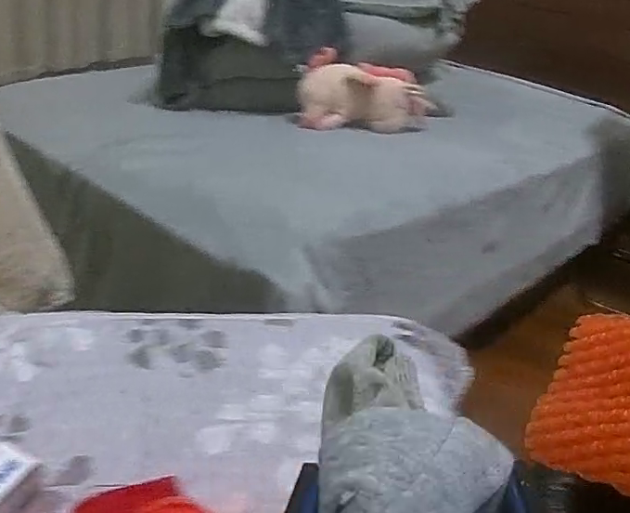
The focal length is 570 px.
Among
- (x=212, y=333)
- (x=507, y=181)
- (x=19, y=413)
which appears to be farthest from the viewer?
(x=507, y=181)

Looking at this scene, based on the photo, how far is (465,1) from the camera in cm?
145.4

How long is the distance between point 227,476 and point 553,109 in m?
1.798

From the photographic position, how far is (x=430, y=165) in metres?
1.080

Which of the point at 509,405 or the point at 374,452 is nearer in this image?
the point at 374,452

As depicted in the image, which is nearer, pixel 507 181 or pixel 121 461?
pixel 121 461

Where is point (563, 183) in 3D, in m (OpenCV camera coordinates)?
(0.622, -0.198, 1.342)

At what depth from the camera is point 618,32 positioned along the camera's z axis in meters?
2.019

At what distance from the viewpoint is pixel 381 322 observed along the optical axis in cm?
49.7

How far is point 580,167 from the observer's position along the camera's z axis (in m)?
1.405

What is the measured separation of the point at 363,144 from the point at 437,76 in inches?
19.32

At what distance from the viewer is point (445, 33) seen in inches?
55.54

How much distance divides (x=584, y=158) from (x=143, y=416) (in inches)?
54.82

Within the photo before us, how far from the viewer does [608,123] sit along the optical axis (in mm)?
1725

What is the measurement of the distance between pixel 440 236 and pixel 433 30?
717 mm

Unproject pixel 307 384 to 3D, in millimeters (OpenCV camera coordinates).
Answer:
(-7, 96, 424)

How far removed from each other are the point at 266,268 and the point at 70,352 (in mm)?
319

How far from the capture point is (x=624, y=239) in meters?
1.958

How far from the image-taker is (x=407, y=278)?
0.930 metres

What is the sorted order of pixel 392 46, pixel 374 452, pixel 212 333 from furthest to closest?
pixel 392 46 → pixel 212 333 → pixel 374 452

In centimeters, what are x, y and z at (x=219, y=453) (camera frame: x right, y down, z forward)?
(-6.6, 12.8, 35.9)

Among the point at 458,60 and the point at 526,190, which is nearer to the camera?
the point at 526,190

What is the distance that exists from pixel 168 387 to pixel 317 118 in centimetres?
98.0
